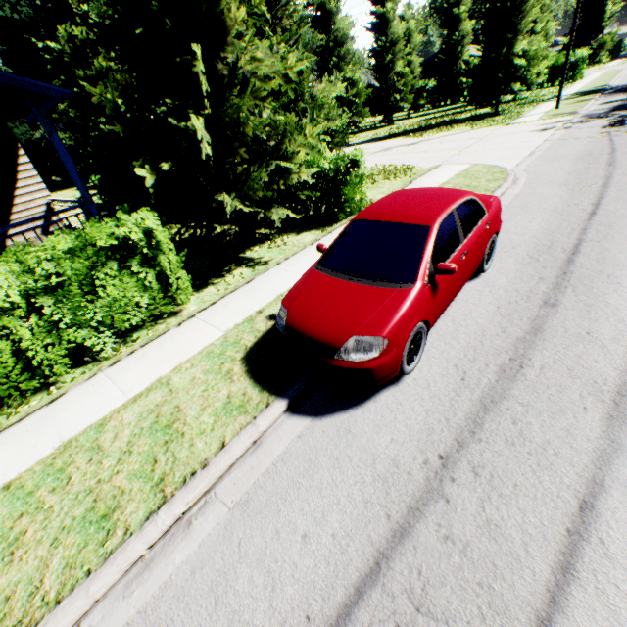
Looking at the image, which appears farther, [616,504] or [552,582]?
[616,504]

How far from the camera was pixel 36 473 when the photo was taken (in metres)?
3.77

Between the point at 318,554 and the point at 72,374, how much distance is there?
17.3ft

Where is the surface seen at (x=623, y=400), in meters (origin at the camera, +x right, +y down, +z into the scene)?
(3.26, 0.91, 3.30)

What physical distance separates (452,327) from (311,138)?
5.30 metres

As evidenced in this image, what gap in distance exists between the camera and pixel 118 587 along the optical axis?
9.00 feet

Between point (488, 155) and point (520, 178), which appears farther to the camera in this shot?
point (488, 155)

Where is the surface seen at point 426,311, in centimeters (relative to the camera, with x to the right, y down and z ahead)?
(142, -3, 393)

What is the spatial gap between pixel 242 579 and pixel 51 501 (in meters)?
2.41

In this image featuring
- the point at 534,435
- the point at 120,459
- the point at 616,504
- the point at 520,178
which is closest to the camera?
the point at 616,504

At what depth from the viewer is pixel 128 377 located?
5012 mm

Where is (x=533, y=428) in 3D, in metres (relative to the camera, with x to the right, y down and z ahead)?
(2.26, 1.18, 3.22)

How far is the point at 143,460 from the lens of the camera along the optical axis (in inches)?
143

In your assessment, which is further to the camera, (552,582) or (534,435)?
(534,435)

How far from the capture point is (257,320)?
5.71 m

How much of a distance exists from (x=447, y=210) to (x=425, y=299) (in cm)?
152

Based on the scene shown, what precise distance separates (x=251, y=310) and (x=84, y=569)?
4.13m

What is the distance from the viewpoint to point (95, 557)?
2.86 metres

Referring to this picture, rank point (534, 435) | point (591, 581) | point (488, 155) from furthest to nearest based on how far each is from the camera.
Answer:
point (488, 155)
point (534, 435)
point (591, 581)

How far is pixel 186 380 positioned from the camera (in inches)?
184

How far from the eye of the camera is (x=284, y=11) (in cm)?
1169

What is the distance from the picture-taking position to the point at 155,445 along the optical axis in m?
3.80

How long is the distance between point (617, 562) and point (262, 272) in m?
6.80
